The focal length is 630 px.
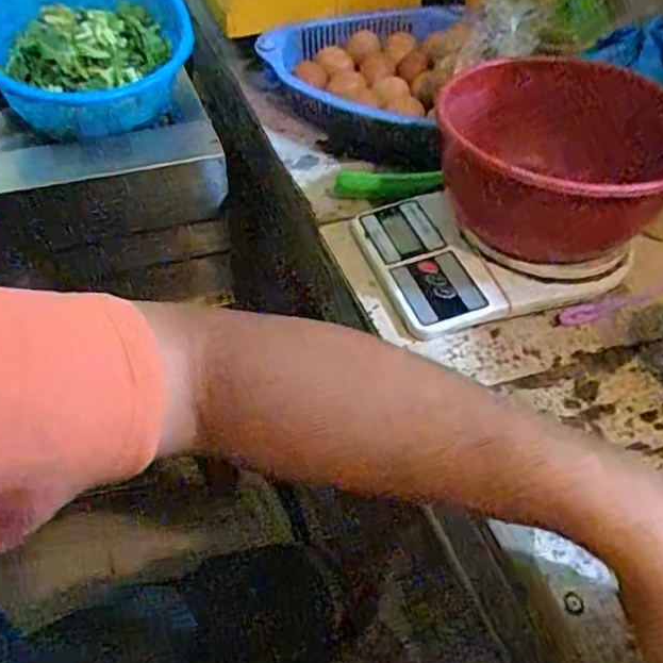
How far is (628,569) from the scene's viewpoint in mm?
267

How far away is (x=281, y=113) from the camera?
0.673m

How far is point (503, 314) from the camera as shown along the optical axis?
494 millimetres

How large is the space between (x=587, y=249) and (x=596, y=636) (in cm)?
28.8

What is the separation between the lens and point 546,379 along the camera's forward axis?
0.471 metres

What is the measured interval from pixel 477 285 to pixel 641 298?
14.3cm

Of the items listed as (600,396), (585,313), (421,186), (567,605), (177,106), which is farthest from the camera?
(177,106)

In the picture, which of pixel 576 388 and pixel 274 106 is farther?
pixel 274 106

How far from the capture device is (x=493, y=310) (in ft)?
1.599

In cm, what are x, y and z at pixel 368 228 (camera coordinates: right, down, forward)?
(3.2, -8.9, 56.0)

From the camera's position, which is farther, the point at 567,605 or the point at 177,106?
the point at 177,106

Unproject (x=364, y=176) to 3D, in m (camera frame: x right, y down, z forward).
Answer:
(0.029, -0.140, 0.586)

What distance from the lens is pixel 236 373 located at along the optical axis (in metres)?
0.318

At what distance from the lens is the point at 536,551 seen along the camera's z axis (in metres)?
0.382

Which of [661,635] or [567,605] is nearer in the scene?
[661,635]

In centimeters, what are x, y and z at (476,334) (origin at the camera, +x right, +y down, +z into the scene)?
(11.1, 0.3, 49.8)

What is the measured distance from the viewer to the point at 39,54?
0.653 metres

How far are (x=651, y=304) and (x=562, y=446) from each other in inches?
11.94

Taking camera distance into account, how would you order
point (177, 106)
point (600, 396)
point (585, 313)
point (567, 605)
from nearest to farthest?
point (567, 605)
point (600, 396)
point (585, 313)
point (177, 106)

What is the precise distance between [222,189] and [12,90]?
0.224m

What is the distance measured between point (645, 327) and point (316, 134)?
1.160ft

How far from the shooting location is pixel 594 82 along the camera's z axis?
0.548 m

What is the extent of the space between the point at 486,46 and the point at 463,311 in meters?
0.266
